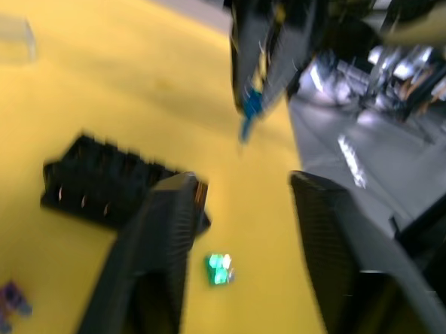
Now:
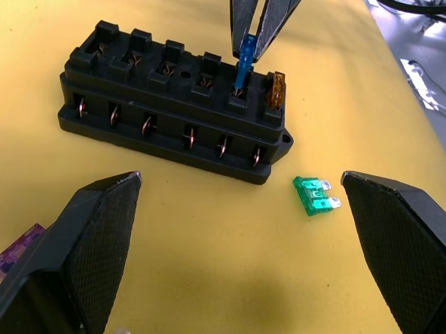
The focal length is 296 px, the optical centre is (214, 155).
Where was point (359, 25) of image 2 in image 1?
[283, 129]
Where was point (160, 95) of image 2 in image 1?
[119, 190]
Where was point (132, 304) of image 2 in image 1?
out of view
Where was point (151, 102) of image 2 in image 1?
[112, 193]
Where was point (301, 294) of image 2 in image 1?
out of view
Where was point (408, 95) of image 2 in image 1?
hidden
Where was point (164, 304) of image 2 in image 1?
out of view
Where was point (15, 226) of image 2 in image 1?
out of view
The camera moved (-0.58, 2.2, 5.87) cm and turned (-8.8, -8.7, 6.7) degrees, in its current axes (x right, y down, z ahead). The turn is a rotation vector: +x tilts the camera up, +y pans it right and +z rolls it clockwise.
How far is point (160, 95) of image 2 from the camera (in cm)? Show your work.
Match in image 1: (119, 190)
Lens distortion: small
Corrected for the turn = (119, 190) rotated by (8.8, 8.7, -6.7) degrees = (169, 152)
Disparity in y = 152 - 95 = 57 px
Pixels from centre = 152 - 155 = -3 px
Depth = (focal length · move down - pixels from centre · move ahead) / disparity = (296 · 2.2 - (-3) · 5.87) / 57 = (651.2 - (-17.61)) / 57 = 668.81 / 57 = 11.7 cm
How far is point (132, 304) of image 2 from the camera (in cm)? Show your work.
Match in image 1: out of view, so can't triangulate
Estimated depth ≈ 8.8 cm
